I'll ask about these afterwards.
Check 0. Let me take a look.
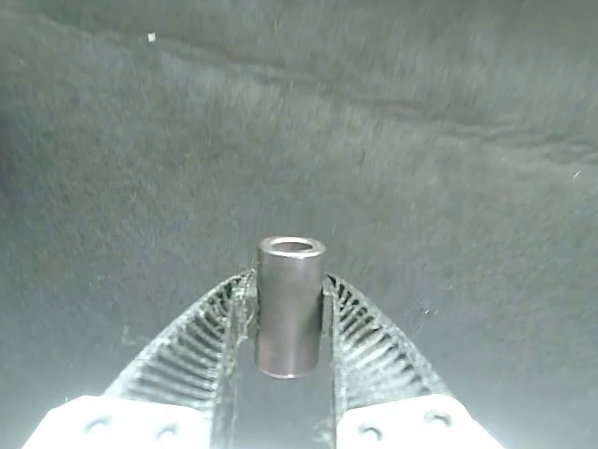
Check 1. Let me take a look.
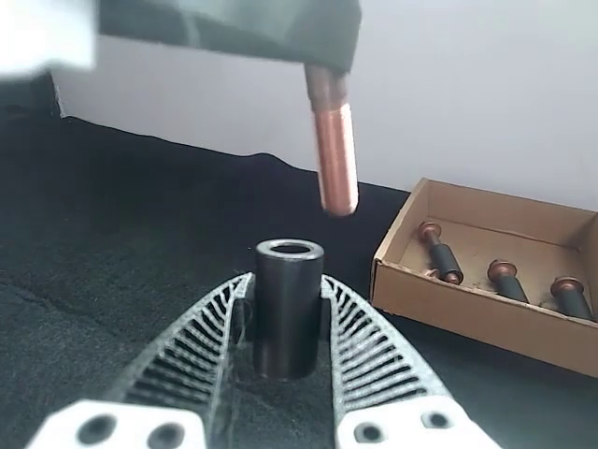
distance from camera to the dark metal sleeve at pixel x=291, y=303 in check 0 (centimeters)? 11.7 centimetres
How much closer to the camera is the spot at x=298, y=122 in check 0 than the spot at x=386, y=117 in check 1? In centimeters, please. 18.4 centimetres
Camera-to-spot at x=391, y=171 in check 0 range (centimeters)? 24.2 centimetres
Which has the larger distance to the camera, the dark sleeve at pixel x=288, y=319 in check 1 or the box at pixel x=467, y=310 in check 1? The box
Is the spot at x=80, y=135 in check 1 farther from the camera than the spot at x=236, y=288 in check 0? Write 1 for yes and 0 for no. 1
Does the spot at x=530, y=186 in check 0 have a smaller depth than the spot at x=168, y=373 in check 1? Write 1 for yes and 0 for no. 0
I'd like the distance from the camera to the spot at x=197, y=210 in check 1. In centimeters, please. 43.3 centimetres
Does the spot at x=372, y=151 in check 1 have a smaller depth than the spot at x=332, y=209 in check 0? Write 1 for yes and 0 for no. 0
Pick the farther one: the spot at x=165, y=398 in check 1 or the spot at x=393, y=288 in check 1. The spot at x=393, y=288 in check 1
